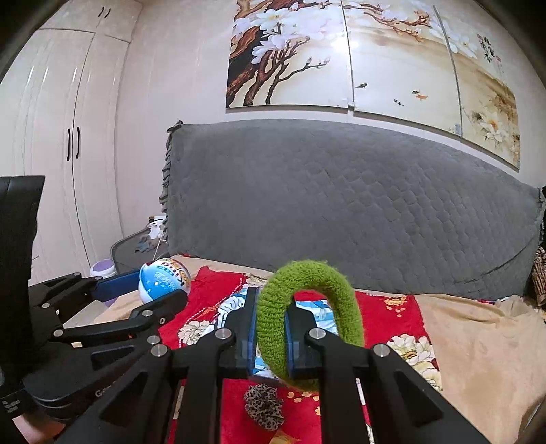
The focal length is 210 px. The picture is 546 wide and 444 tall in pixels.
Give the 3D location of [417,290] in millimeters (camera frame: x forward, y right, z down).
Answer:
(684, 596, 209)

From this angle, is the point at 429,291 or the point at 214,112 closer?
the point at 429,291

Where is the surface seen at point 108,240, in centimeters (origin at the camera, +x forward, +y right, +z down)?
(131.2, -130.4, 1.2)

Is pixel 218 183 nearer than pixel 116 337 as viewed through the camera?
No

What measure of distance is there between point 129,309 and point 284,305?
0.652m

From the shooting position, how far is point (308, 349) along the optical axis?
0.239 ft

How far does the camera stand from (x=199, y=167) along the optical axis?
0.825 meters

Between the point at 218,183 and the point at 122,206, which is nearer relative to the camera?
the point at 218,183

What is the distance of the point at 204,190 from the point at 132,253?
0.588m

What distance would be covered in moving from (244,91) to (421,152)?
0.855 metres

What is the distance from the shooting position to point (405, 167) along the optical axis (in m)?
0.626

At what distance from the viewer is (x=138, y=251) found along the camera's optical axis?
38.85 inches

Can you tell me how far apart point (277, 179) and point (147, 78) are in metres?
1.270

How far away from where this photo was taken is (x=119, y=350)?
0.238ft

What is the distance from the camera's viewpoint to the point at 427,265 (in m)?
0.659

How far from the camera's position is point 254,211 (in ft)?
2.636

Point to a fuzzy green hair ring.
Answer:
(307, 318)

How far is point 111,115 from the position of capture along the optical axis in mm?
1049
